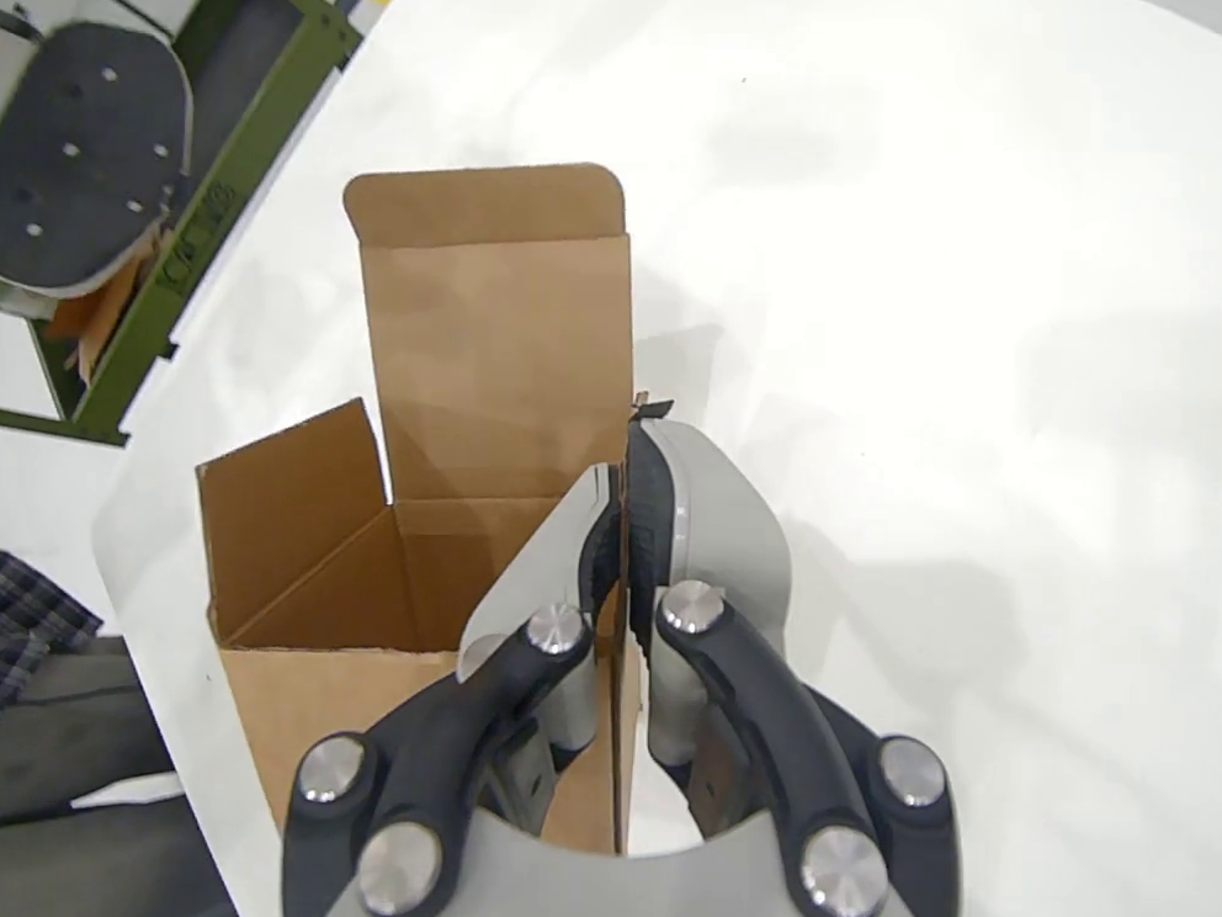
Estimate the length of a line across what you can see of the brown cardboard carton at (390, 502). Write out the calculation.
Actual span ≈ 15.8 cm
Endpoints: (255, 759), (567, 166)
Span in pixels = √((567 − 255)² + (759 − 166)²) = 670 px
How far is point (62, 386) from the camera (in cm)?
73.7
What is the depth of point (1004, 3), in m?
0.209
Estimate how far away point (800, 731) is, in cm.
6.9
